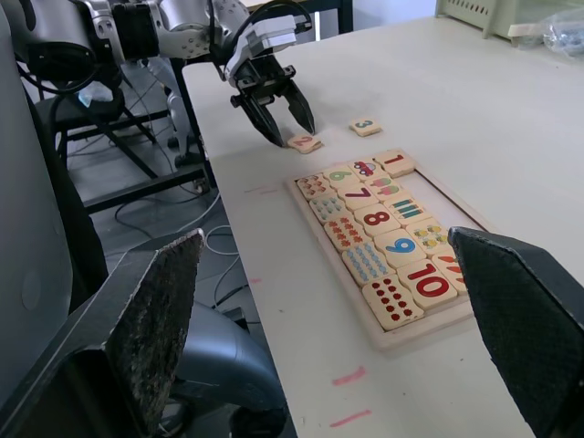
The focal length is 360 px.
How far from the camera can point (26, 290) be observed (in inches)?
6.28

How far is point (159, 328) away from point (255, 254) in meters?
0.22

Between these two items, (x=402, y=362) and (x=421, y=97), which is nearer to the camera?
(x=402, y=362)

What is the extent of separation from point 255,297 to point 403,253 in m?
0.12

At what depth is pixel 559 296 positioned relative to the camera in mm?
62

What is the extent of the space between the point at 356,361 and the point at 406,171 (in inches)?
7.85

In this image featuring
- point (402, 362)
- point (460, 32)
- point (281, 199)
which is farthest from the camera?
point (460, 32)

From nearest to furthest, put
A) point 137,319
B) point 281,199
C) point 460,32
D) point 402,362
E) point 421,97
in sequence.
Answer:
point 137,319 → point 402,362 → point 281,199 → point 421,97 → point 460,32

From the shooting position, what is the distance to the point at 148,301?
0.07m

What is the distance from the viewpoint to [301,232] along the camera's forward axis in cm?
30.5

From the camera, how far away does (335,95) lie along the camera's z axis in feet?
1.69

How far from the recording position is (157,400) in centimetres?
7.1

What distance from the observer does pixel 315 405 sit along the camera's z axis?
0.20m

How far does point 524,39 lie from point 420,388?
60.4 centimetres

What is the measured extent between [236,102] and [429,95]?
25.7cm

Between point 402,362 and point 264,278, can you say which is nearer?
point 402,362

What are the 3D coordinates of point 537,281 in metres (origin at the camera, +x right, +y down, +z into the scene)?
(0.047, 0.013, 0.066)

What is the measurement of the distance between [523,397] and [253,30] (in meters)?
0.40

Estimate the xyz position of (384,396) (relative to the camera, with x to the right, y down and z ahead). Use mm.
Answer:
(52, 100, 193)

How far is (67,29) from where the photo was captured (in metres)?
0.35

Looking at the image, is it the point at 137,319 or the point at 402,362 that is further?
the point at 402,362

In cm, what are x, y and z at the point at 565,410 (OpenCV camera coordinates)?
(4.9, 3.4, 6.1)

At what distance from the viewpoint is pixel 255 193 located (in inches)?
14.10
